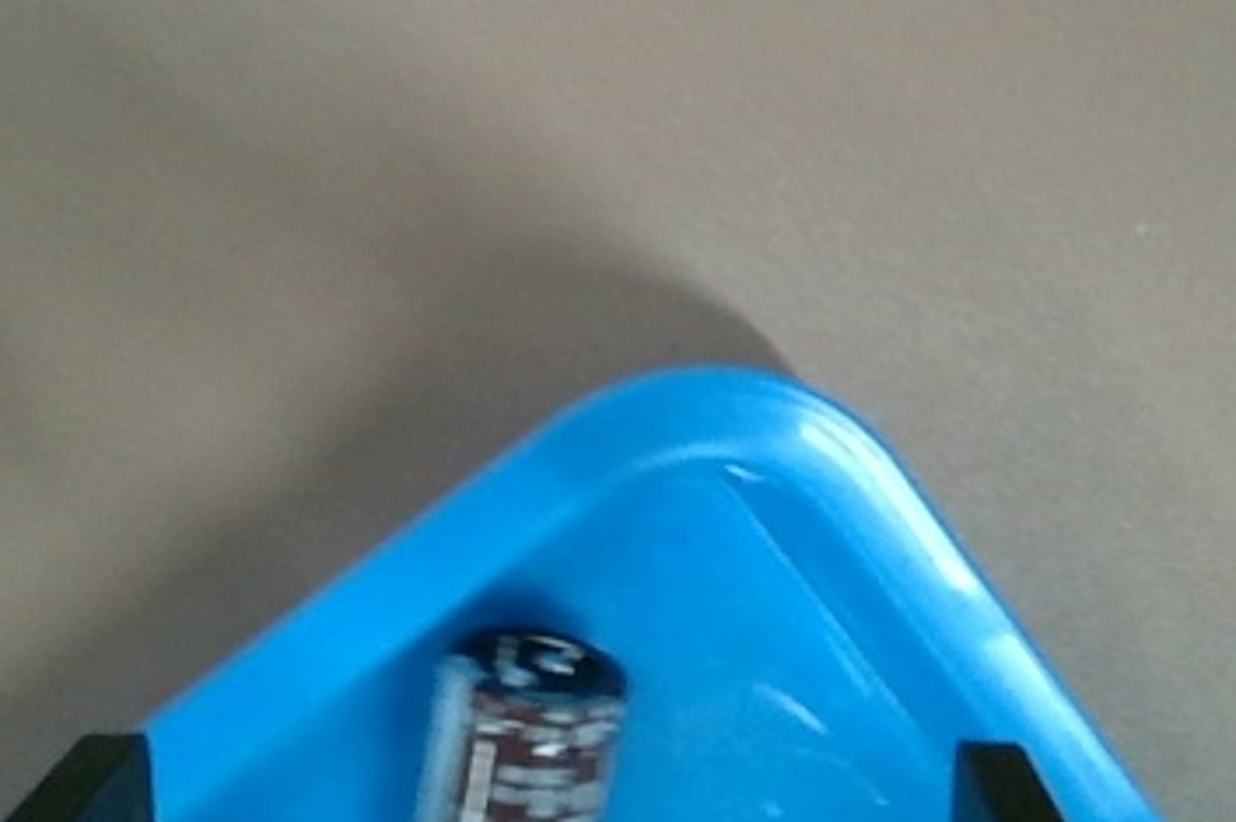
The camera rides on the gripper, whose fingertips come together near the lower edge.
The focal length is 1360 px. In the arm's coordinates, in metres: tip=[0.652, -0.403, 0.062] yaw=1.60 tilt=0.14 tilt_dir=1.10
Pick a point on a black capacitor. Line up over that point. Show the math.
Black capacitor: pixel (516, 788)
Where the gripper would land: (534, 664)
Error right in the picture ≈ -0.003 m
Error up in the picture ≈ -0.017 m
Picture right, in the arm's axes = (cos(yaw), sin(yaw)) = (cos(1.60), sin(1.60)) = (-0.029, 1.000)
Picture up, in the arm's axes = (-sin(yaw), cos(yaw)) = (-1.000, -0.029)
Move = error right * picture right + error up * picture up = -0.003 * (-0.029, 1.000) + (-0.017) * (-1.000, -0.029) = (0.017, -0.003) m
New position = tip + move = (0.652, -0.403) + (0.017, -0.003) = (0.669, -0.406) m
Distance to move = sqrt(0.017^2 + (-0.003)^2) = 0.017 m
Already lined up (within 0.02 m)? 0.017 < 0.02, so yes
